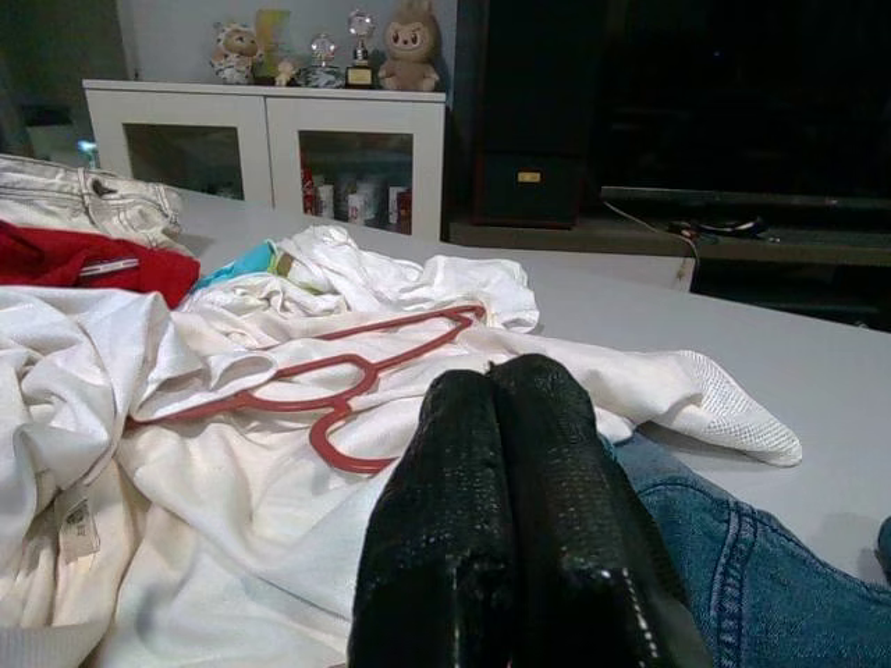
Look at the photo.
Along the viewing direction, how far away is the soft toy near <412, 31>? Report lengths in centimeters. 143.8 cm.
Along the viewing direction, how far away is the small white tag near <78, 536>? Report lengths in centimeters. 23.8 cm.
